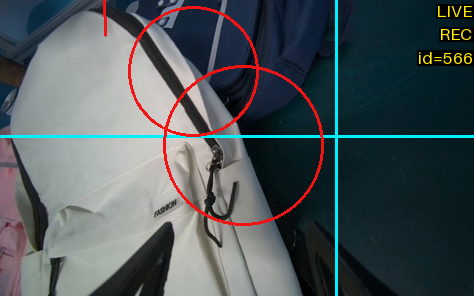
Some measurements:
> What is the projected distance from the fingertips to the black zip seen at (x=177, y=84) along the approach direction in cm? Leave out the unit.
9.2
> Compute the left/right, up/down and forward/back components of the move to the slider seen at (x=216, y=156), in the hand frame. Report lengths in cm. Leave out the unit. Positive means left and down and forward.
[+2.1, -0.4, +7.8]
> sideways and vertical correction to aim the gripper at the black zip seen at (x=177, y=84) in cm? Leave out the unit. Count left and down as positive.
[+5.4, -6.5]
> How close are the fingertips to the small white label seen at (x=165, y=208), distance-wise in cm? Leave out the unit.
11.5
